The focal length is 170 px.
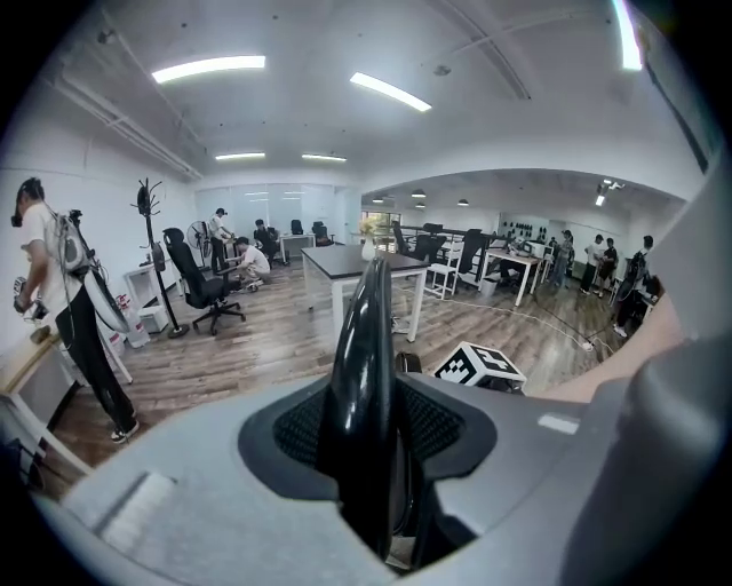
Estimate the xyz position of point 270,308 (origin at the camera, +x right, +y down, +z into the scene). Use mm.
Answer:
(-1259, 284, 2176)

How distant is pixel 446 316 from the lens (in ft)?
6.599

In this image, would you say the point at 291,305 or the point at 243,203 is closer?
the point at 291,305

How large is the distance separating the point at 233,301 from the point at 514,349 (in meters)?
3.666

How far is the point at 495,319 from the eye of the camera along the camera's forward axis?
1883 mm

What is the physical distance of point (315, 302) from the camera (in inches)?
93.27

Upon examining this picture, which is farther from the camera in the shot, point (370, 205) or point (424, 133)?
point (370, 205)

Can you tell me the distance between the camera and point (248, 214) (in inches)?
170.84

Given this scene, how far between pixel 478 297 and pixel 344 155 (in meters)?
5.689

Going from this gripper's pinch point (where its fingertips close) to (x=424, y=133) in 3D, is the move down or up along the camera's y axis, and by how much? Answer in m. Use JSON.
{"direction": "up", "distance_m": 3.616}

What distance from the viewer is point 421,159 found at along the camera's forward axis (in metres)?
3.390

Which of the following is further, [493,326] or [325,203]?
[325,203]

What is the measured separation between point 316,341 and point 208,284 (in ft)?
4.502

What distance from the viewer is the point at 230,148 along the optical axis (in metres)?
3.243

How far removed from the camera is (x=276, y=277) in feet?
11.271

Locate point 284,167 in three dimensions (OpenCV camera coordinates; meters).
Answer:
(-2.366, -3.617, 4.306)

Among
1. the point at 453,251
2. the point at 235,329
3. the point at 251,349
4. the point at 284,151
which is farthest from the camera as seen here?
the point at 284,151

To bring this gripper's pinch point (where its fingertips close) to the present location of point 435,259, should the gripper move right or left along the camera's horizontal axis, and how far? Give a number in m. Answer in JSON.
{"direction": "right", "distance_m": 1.323}

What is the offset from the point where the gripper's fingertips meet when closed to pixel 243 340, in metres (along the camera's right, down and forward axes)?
(-1.222, 0.484, 1.392)

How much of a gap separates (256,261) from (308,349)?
7.417 feet

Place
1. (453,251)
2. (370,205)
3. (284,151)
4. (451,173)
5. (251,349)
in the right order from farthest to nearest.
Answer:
(370,205)
(284,151)
(451,173)
(453,251)
(251,349)

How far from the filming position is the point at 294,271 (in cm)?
384.6

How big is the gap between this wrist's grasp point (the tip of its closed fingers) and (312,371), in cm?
133.1

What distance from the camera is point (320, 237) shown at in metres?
5.389

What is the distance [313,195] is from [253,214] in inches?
77.55

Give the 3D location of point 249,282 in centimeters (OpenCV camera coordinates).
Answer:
(-217.9, -10.6, 298.0)

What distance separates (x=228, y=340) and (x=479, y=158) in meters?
4.598
